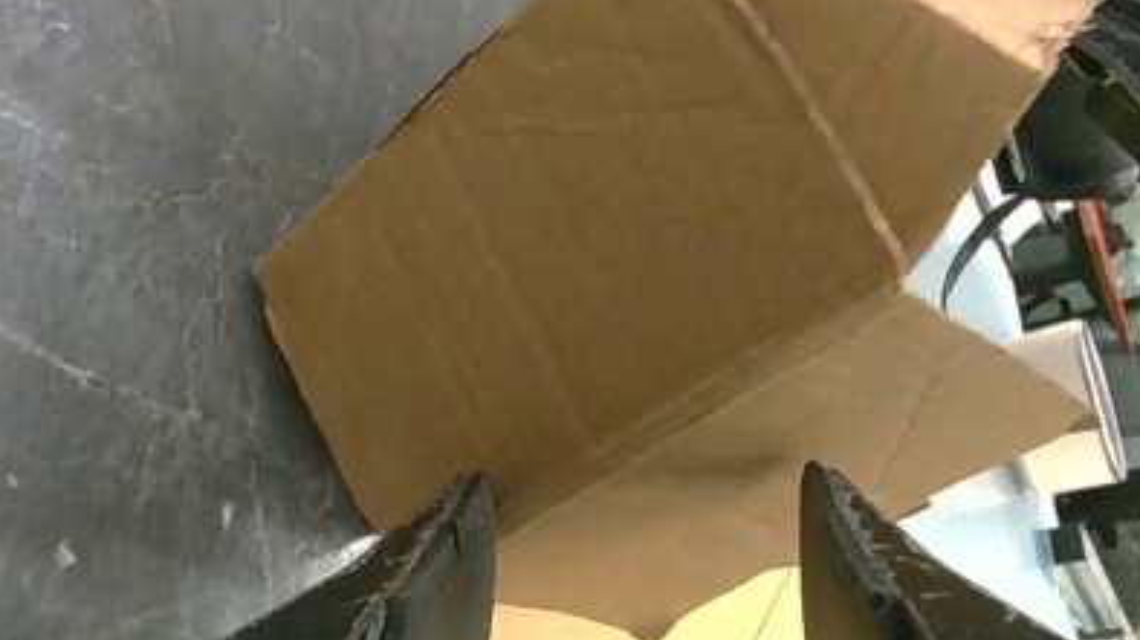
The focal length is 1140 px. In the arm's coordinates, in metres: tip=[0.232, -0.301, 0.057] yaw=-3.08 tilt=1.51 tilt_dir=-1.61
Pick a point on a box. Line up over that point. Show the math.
Box: at (606, 285)
Where the gripper would land: (642, 495)
Offset right in the image ≈ -0.025 m
Offset up in the image ≈ 0.015 m
Image right, in the arm's axes = (cos(yaw), sin(yaw)) = (cos(-3.08), sin(-3.08)) = (-0.998, -0.062)
Image up, in the arm's axes = (-sin(yaw), cos(yaw)) = (0.062, -0.998)
Move = offset right × image right + offset up × image up = -0.025 × (-0.998, -0.062) + 0.015 × (0.062, -0.998) = (0.026, -0.013) m
New position = tip + move = (0.232, -0.301) + (0.026, -0.013) = (0.258, -0.314) m
Distance to move = √(0.026² + (-0.013)²) = 0.029 m
Already lined up (within 0.02 m)? 0.029 ≥ 0.02, so no
